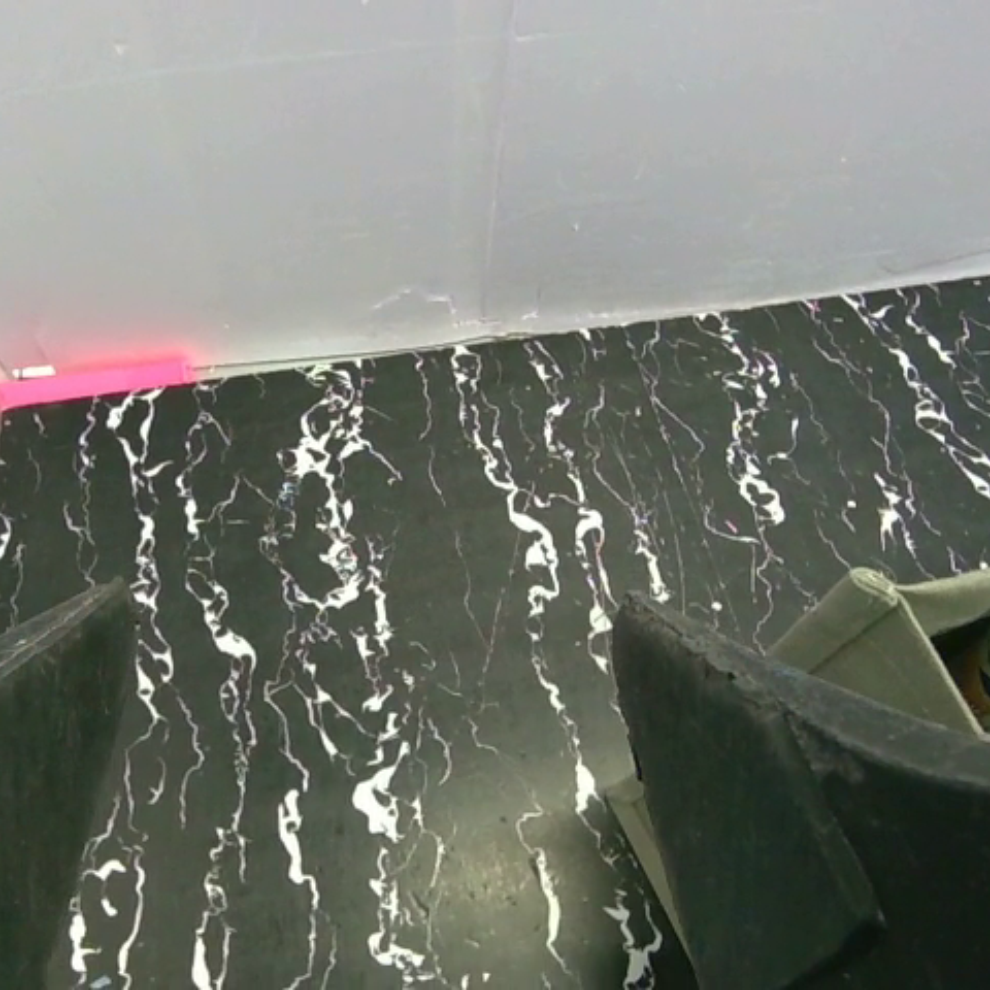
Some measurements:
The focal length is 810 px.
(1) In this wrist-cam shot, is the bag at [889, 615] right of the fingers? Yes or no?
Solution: yes
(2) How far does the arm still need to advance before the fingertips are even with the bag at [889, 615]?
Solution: 0.038m
